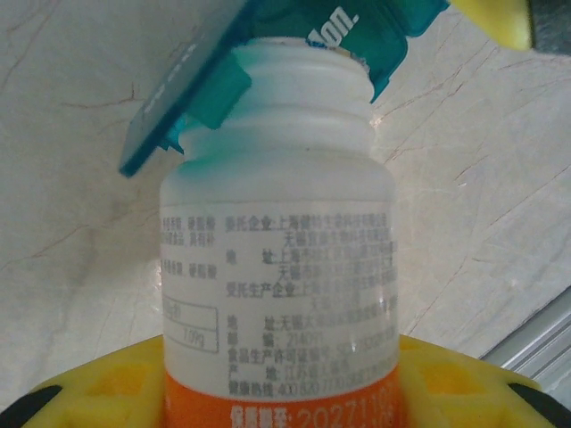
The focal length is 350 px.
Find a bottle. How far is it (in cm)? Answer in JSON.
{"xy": [278, 247], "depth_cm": 5.1}
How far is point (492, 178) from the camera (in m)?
0.152
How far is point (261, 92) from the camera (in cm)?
5.3
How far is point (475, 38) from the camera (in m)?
0.120
